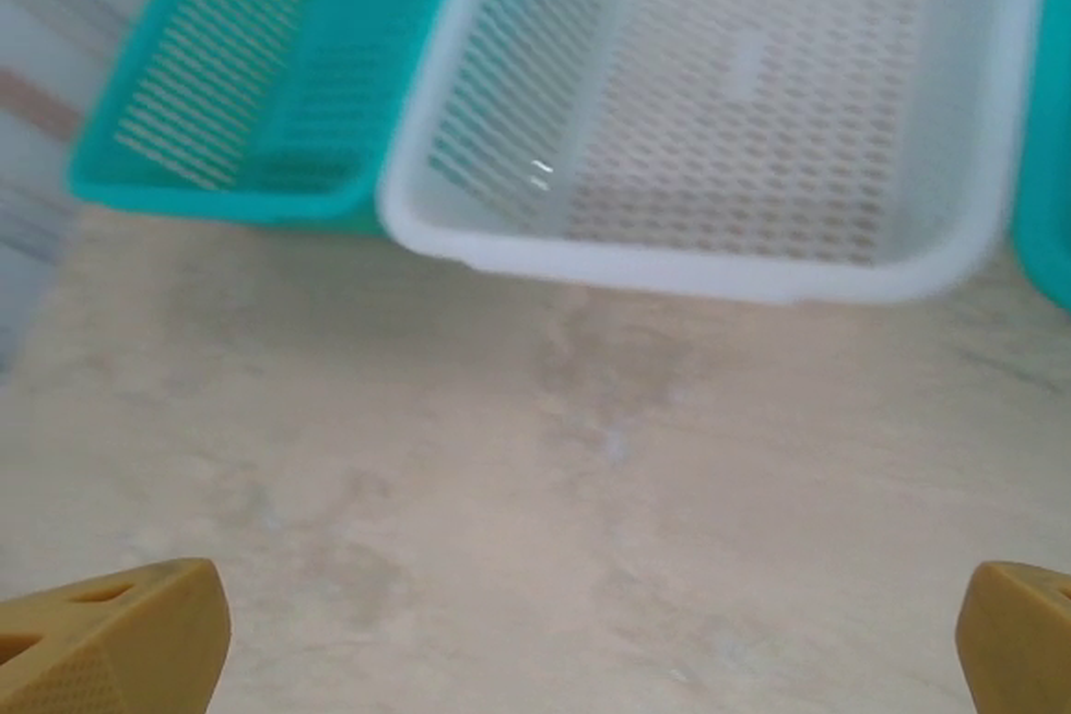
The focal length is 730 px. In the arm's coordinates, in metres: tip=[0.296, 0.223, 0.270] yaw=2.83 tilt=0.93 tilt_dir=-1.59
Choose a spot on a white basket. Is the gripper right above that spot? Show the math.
White basket: at (723, 96)
Where the gripper would land: (806, 630)
Gap right in the image ≈ -0.013 m
Gap up in the image ≈ 0.282 m
Image right, in the arm's axes = (cos(yaw), sin(yaw)) = (cos(2.83), sin(2.83)) = (-0.952, 0.307)
Image up, in the arm's axes = (-sin(yaw), cos(yaw)) = (-0.307, -0.952)
Move = gap right * image right + gap up * image up = -0.013 * (-0.952, 0.307) + 0.282 * (-0.307, -0.952) = (-0.074, -0.272) m
Target = tip + move = (0.296, 0.223) + (-0.074, -0.272) = (0.222, -0.049) m
Distance to move = sqrt((-0.074)^2 + (-0.272)^2) = 0.282 m
Lined up (within 0.02 m)? 0.282 >= 0.02, so no
